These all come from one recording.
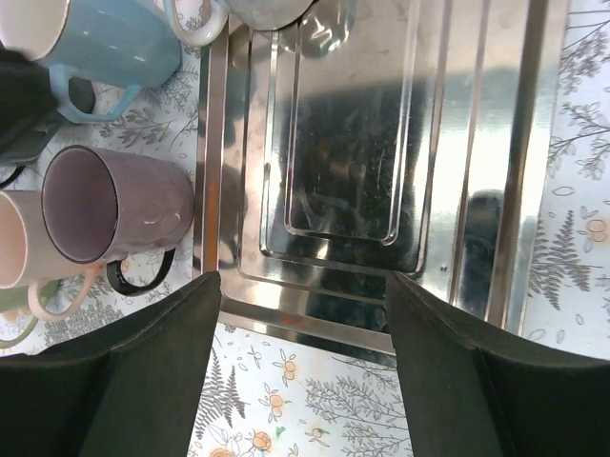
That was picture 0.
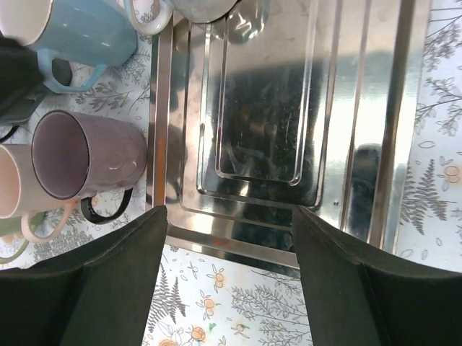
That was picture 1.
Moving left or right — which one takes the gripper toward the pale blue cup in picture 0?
left
